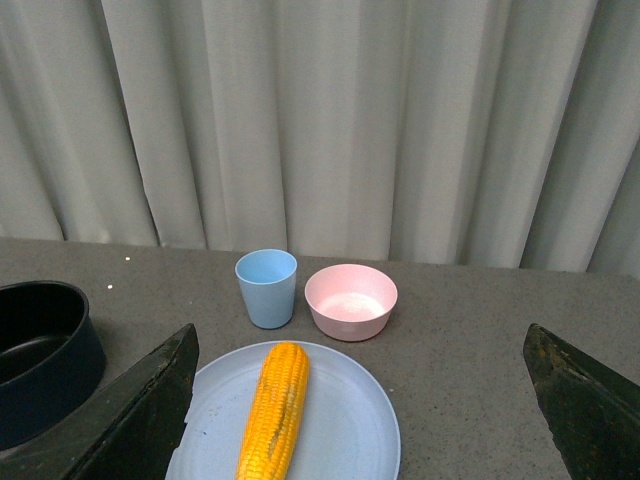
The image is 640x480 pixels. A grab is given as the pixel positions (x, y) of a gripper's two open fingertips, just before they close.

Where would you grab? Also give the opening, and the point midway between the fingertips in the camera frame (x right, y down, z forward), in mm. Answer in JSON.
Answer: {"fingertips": [[231, 300], [304, 294]], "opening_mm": 89, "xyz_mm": [-64, 65, 491]}

